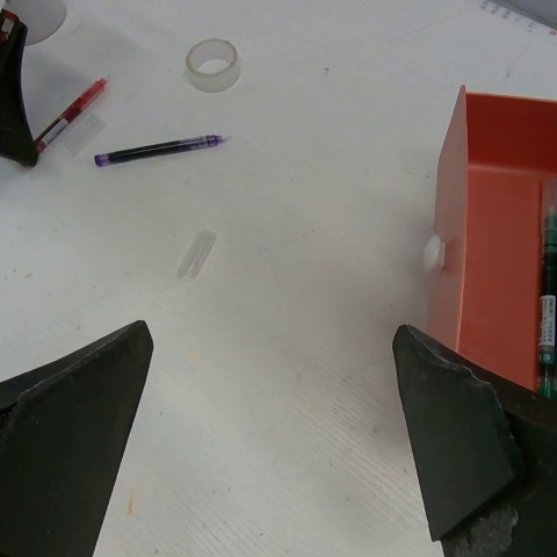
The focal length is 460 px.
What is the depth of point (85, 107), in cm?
43.4
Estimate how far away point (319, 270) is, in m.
0.360
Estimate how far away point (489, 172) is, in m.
0.296
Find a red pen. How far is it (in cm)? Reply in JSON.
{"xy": [72, 113], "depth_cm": 43.0}
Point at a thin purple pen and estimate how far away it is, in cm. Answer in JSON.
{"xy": [203, 142], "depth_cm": 40.8}
